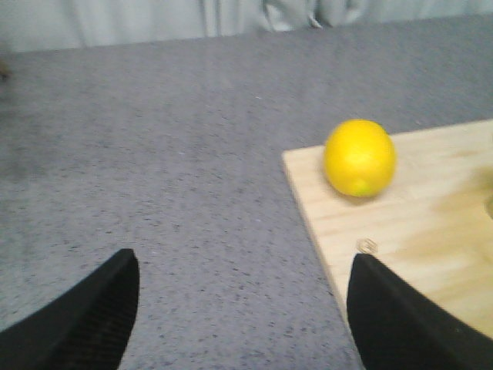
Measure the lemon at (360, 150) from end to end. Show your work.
Actual span ≈ 7.5 cm
Opposite edges: (360, 119), (360, 196)
Span in the image = 196 − 119 = 77 px
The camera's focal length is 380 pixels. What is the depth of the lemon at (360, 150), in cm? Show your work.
Depth = focal length × actual span / span in the image = 380 × 7.5 / 77 = 37.0 cm
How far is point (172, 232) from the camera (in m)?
0.369
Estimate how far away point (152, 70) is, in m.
0.572
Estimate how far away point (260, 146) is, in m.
0.456
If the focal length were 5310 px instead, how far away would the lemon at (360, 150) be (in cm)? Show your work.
Depth = focal length × actual span / span in the image = 5310 × 7.5 / 77 = 517.2 cm
